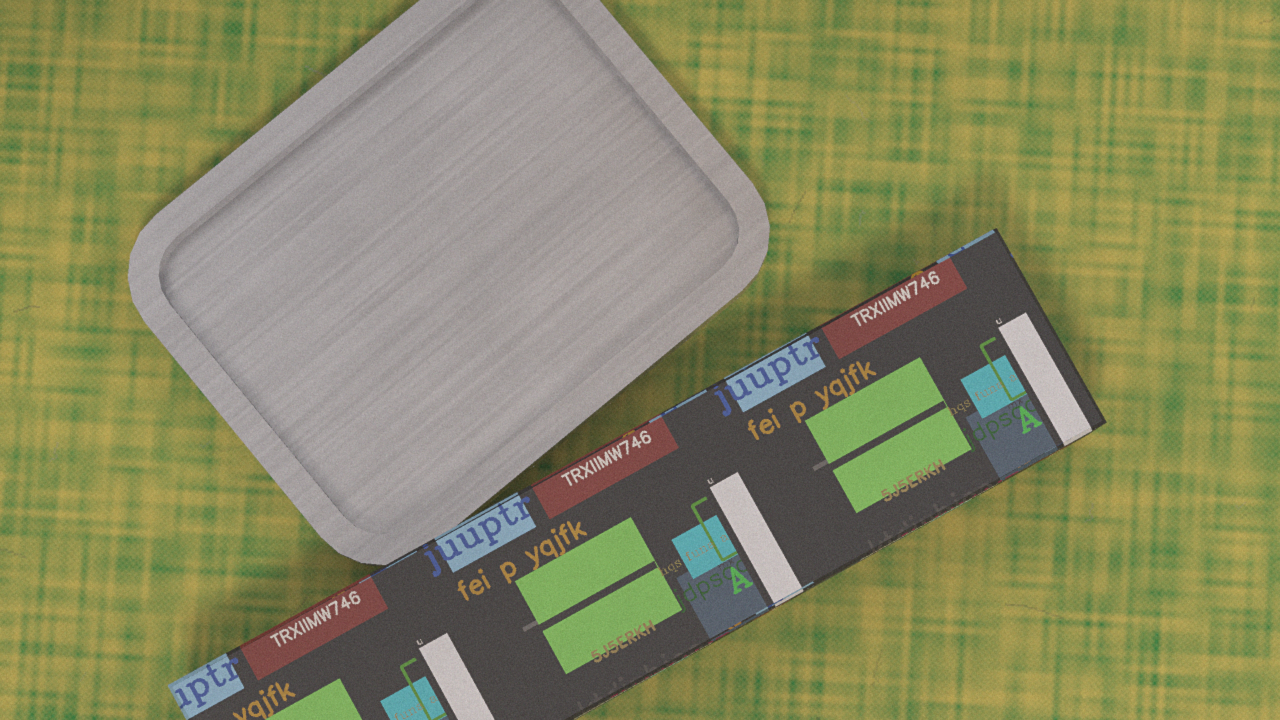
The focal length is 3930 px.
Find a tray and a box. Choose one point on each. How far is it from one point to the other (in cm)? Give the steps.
Tray: pixel (447, 262), depth ≈ 86.6 cm
Box: pixel (687, 517), depth ≈ 82.7 cm
Difference in the image plane ≈ 7.6 cm
Depth difference = 86.6 − 82.7 = 3.9 cm
Straight-line distance = √(difference in the image plane² + depth difference²) = √(7.6² + 3.9²) = 8.5 cm
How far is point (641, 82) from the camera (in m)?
0.86
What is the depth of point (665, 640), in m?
0.82
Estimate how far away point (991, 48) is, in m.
0.87
